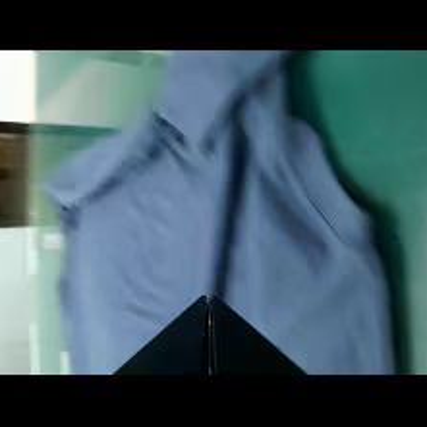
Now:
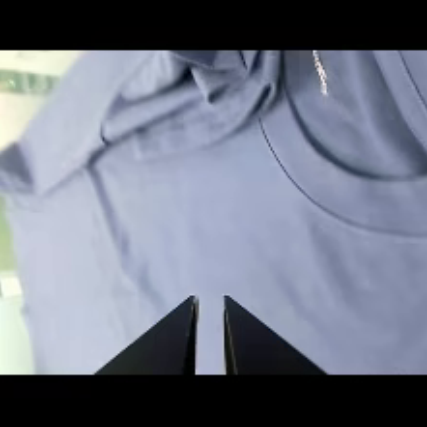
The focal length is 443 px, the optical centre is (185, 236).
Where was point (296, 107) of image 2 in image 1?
moved
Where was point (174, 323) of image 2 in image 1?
on the gripper
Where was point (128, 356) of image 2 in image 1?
on the gripper
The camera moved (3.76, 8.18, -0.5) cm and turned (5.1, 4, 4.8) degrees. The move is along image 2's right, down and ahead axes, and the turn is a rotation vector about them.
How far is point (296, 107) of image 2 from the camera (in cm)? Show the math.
In image 1: it moved, so can't triangulate
Depth ~ 25.1 cm
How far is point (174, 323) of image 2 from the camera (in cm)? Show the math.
In image 1: it moves with the camera, so can't triangulate
Depth ~ 13.8 cm
